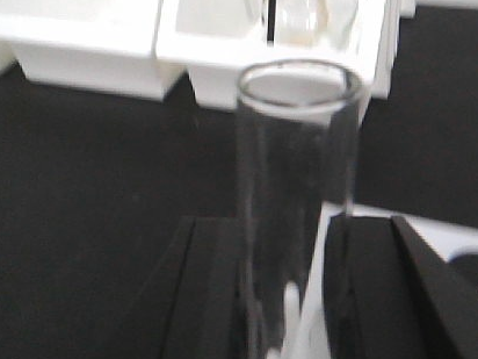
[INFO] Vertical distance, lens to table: 25.5 cm
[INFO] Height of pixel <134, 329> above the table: 18.7 cm
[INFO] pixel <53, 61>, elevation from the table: 2.5 cm
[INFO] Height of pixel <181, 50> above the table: 6.0 cm
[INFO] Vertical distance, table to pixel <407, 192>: 0.0 cm
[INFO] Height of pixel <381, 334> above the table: 18.2 cm
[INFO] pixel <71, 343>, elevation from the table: 0.0 cm
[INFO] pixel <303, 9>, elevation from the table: 5.4 cm
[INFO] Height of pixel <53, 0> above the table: 4.9 cm
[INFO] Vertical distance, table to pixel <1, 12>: 6.2 cm
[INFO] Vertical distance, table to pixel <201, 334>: 18.7 cm
